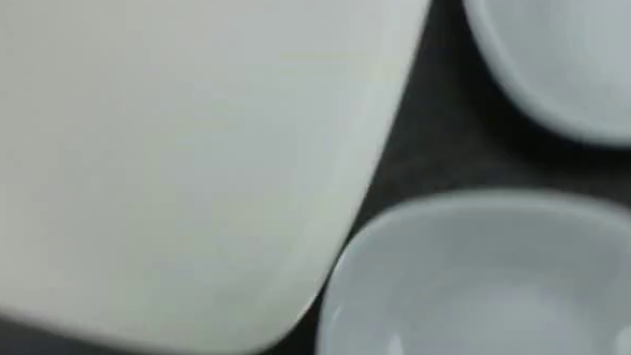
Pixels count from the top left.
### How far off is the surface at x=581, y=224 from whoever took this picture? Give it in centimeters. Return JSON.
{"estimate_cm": 33.0}

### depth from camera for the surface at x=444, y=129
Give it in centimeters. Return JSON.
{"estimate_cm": 36.9}

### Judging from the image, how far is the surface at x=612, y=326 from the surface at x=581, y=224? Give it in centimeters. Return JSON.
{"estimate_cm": 4.1}

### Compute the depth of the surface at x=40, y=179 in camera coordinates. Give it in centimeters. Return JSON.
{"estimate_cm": 35.7}

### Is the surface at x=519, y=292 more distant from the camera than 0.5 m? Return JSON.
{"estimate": false}

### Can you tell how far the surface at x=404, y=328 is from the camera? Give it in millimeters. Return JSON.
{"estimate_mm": 344}

